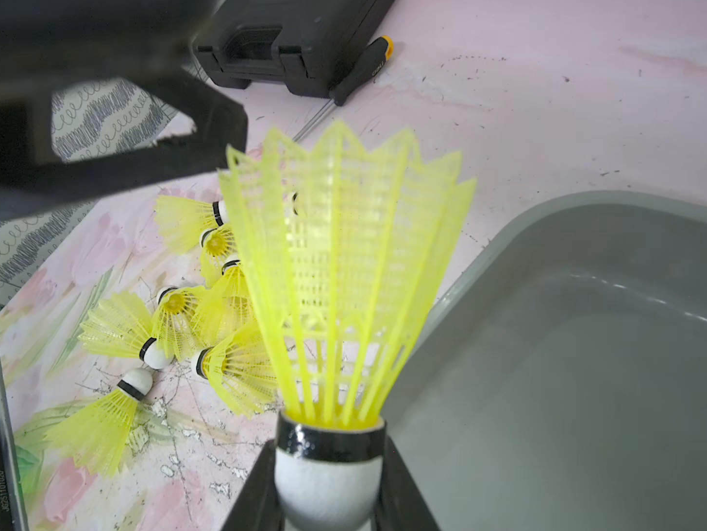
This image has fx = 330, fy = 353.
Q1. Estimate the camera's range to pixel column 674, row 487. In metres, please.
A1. Roughly 0.18 m.

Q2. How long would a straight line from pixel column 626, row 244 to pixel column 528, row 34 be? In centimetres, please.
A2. Roughly 25 cm.

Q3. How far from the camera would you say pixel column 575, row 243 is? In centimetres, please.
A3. Roughly 21 cm.

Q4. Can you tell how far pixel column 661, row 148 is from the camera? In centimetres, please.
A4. Roughly 26 cm.

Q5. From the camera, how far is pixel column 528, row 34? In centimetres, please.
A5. Roughly 34 cm.

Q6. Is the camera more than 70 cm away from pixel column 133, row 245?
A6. No.

